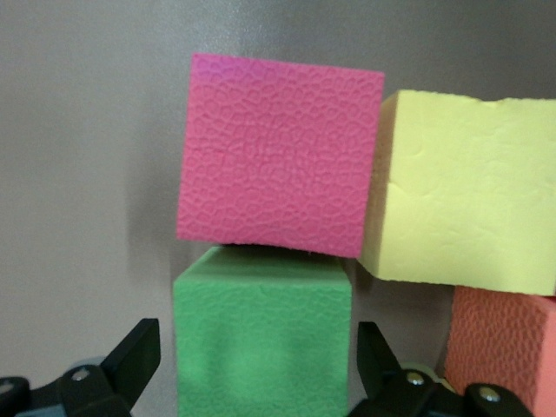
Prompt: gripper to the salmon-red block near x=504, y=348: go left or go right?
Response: right

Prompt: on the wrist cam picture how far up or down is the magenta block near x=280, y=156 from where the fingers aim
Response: up 8.4 cm

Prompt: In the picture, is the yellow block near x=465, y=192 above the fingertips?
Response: yes

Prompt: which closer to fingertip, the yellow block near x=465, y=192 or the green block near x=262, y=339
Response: the green block

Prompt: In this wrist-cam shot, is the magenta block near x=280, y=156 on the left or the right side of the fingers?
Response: right

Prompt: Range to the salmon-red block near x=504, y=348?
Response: 12.9 cm

